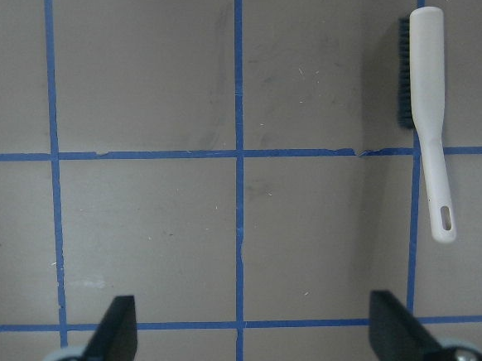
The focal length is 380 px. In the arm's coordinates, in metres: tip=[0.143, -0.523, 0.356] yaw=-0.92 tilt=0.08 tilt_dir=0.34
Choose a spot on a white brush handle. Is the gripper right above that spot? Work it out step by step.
White brush handle: pixel (426, 26)
Spot straight below the gripper: (226, 198)
Error right in the picture ~ 0.236 m
Error up in the picture ~ 0.202 m
Picture right, in the arm's axes = (cos(yaw), sin(yaw)) = (cos(-0.92), sin(-0.92)) = (0.606, -0.796)
Picture up, in the arm's axes = (-sin(yaw), cos(yaw)) = (0.796, 0.606)
Move = error right * picture right + error up * picture up = 0.236 * (0.606, -0.796) + 0.202 * (0.796, 0.606) = (0.304, -0.065) m
Target = tip + move = (0.143, -0.523) + (0.304, -0.065) = (0.447, -0.588) m
Length of the move = sqrt(0.304**2 + (-0.065)**2) = 0.311 m
Lined up (within 0.02 m)? 0.311 >= 0.02, so no
